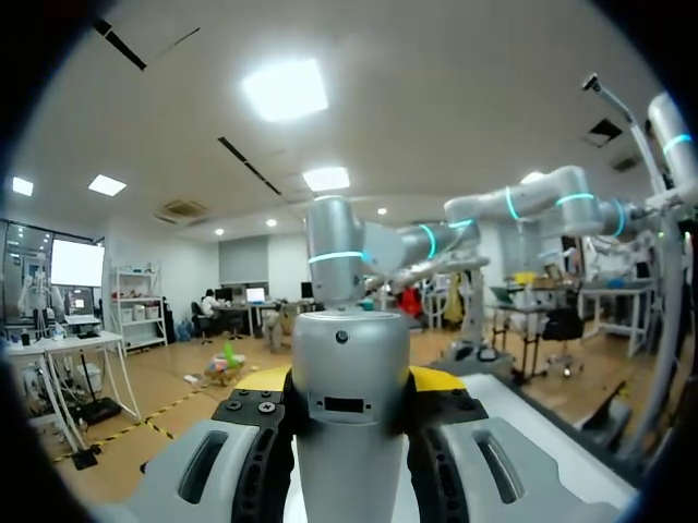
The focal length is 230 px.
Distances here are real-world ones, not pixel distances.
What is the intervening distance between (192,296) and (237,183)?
3.22 metres

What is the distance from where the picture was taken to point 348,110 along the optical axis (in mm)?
1801

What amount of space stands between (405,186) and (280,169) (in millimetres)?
2025

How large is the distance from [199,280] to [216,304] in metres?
0.81

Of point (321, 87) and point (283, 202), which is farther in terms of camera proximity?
point (283, 202)

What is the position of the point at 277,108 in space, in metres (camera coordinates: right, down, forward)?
(-0.653, -1.374, 1.536)

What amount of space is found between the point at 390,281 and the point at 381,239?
49.43 inches

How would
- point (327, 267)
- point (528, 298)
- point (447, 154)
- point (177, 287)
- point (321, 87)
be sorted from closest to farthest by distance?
point (327, 267), point (321, 87), point (447, 154), point (528, 298), point (177, 287)

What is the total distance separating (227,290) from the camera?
5.04 meters

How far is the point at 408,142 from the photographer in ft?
7.78

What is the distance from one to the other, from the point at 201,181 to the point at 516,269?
574.7cm

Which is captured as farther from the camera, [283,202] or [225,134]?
[283,202]

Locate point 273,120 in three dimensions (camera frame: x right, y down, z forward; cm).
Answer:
(-77.9, -143.4, 178.2)

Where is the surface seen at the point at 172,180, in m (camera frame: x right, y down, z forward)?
(-2.506, -1.236, 2.281)

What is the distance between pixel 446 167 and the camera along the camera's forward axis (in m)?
2.93

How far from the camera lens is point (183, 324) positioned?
4.03 meters

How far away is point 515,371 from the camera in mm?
1687

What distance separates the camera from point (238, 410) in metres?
0.06

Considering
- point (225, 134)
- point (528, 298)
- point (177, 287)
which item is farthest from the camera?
point (177, 287)

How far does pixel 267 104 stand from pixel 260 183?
173.2cm

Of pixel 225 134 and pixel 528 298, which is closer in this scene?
pixel 225 134

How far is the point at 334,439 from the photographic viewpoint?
6.9 cm

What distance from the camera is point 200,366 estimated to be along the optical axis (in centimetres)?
253.2
